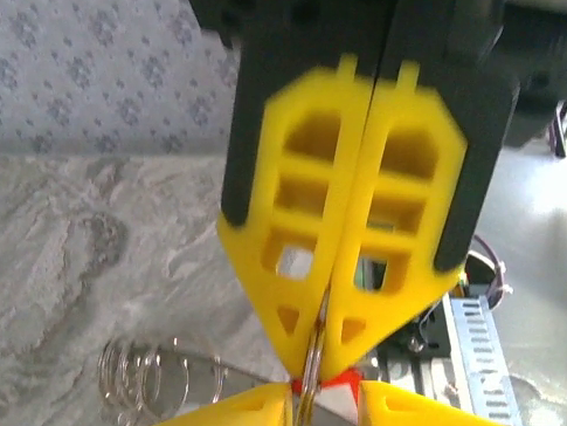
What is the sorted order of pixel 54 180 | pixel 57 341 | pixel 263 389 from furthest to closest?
pixel 54 180
pixel 57 341
pixel 263 389

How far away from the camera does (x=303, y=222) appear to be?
9.1 centimetres

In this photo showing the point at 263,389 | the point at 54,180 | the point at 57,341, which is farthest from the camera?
the point at 54,180

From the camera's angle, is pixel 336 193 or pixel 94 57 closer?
pixel 336 193

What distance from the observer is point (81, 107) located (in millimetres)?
772

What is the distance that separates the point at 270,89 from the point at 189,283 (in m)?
0.449

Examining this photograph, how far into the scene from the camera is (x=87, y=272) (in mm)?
539

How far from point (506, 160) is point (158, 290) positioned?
50.8cm

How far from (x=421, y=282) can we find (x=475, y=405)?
0.359m

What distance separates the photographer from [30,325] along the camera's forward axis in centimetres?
48.5

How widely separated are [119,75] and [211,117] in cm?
14.8

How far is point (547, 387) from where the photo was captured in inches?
15.22

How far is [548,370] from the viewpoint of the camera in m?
0.399

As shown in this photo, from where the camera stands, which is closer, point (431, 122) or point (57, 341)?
point (431, 122)

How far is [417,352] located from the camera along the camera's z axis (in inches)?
16.45

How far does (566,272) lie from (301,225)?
19.93 inches

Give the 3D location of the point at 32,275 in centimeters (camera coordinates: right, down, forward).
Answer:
(-28.7, 7.2, 54.0)

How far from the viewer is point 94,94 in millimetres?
754

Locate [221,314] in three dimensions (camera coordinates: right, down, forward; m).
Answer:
(-0.064, 0.106, 0.480)

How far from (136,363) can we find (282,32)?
1.373 ft

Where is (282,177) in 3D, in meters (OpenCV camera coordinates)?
(0.000, -0.007, 0.092)

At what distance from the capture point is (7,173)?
27.74 inches
